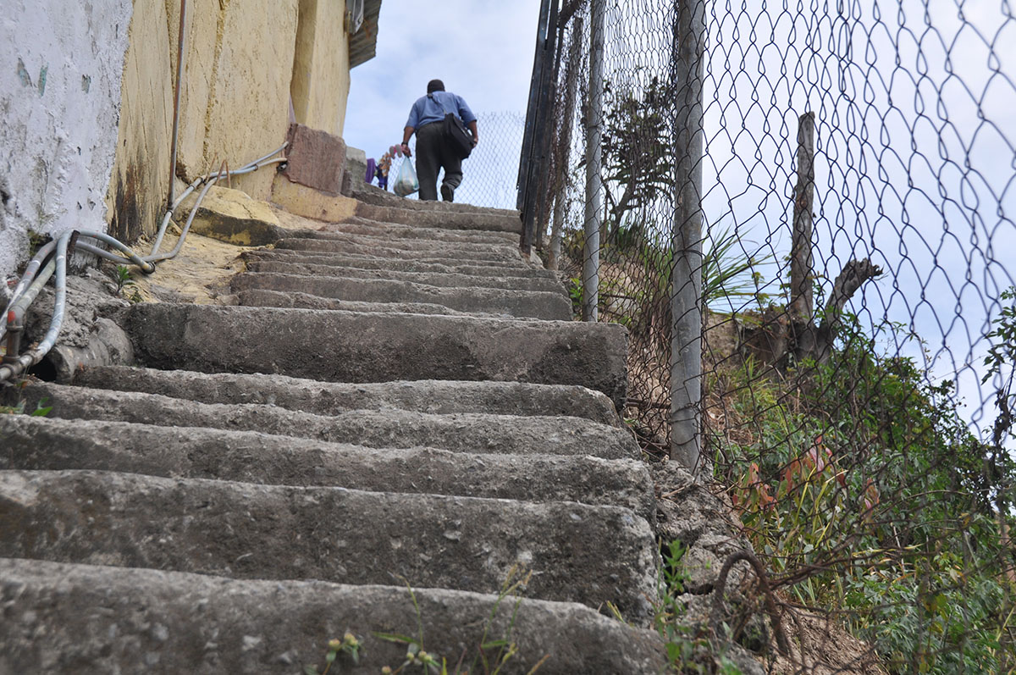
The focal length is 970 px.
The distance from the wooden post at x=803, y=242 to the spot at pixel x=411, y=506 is 2.29 metres.
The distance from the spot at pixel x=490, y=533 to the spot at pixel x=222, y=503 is 0.91 metres.
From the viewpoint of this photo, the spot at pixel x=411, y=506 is 3.34 metres away.
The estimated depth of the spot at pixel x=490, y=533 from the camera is 3.31 metres.
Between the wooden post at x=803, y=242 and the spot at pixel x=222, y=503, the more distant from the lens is the wooden post at x=803, y=242.
